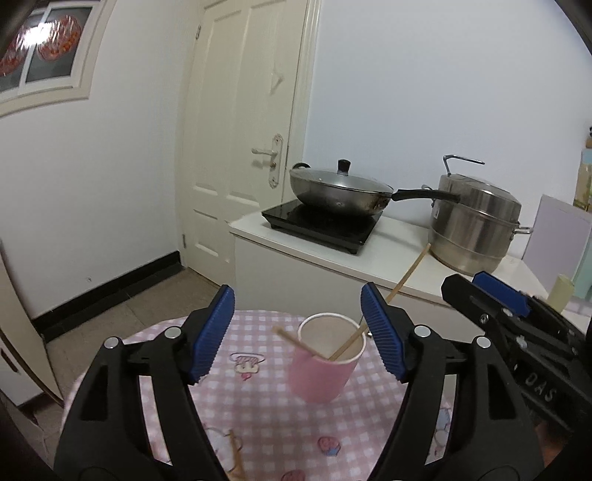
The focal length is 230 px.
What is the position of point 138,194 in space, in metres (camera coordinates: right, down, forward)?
(-1.016, -0.219, 1.194)

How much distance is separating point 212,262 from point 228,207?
1.481 feet

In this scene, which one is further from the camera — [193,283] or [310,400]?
[193,283]

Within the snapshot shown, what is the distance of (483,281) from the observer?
0.435 feet

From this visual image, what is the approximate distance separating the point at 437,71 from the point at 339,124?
0.473 m

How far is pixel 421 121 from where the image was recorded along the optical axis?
68.6 centimetres

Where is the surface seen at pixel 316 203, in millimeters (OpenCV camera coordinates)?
(49, -66, 596)

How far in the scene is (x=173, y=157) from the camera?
4.459 feet

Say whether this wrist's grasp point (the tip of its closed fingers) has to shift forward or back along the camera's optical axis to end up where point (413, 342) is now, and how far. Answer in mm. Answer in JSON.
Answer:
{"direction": "back", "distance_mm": 61}

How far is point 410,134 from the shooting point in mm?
723

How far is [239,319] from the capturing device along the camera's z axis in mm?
370

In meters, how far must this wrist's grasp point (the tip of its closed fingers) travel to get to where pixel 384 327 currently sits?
0.060

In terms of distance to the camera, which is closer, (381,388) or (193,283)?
(381,388)

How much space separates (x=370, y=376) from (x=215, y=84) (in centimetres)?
141.9

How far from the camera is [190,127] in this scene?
1223 millimetres

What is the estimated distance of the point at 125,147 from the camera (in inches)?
40.06

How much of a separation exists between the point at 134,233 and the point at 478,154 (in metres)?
1.881

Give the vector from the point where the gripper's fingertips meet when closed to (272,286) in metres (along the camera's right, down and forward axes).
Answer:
(-0.064, 0.114, 0.441)

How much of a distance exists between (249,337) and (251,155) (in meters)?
0.923

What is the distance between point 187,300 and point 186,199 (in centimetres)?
66.8

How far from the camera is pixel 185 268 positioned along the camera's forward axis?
1.630m

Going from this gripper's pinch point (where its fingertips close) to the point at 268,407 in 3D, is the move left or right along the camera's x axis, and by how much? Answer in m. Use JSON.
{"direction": "left", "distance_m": 0.037}

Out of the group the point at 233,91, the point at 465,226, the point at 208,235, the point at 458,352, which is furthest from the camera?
the point at 208,235

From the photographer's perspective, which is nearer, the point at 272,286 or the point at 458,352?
the point at 458,352

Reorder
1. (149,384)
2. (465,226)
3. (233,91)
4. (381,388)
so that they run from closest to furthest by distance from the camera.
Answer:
(149,384)
(381,388)
(465,226)
(233,91)

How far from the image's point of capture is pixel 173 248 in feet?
5.188

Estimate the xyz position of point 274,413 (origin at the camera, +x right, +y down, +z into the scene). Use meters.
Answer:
(-0.029, 0.232, 0.215)
